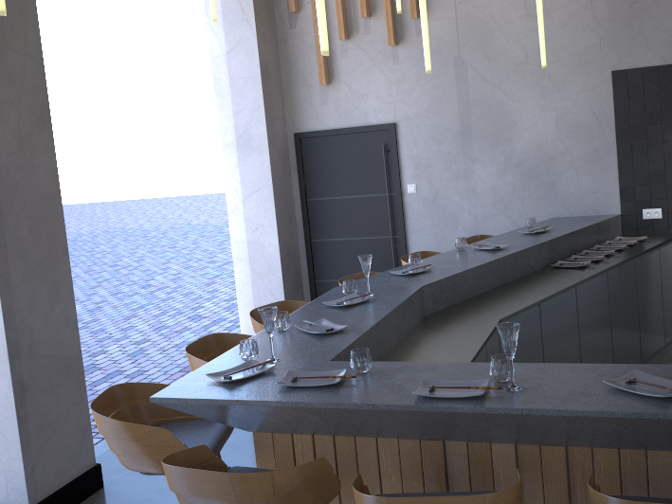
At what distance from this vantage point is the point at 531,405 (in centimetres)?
276

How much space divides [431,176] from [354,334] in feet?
13.1

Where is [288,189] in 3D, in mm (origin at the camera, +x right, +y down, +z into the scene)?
(-457, -598, 8059)

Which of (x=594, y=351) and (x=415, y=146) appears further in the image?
(x=415, y=146)

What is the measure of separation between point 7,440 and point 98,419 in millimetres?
1614

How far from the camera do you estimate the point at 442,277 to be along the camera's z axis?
510cm

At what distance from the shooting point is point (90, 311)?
1137 cm

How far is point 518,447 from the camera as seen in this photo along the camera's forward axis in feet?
9.76

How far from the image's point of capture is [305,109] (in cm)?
797

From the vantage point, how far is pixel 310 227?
8.15 m

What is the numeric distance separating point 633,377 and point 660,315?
4.02 m

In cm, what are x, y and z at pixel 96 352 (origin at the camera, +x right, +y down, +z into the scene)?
(-256, 107, 897)

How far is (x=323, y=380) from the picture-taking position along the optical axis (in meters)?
3.22

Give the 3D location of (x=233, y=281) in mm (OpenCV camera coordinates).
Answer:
(-1533, 444, 12587)

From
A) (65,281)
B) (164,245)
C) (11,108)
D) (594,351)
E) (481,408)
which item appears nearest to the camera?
(481,408)

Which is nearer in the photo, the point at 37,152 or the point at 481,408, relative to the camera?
the point at 481,408

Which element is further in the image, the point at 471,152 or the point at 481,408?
the point at 471,152

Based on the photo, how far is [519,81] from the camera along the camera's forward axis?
23.7 feet

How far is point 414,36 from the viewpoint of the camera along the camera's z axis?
7483 millimetres

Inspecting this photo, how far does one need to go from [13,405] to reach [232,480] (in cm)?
247

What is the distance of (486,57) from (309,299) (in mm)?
2864

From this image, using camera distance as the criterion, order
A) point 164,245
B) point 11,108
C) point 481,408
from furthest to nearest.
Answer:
point 164,245, point 11,108, point 481,408

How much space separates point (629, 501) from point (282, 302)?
10.4 feet
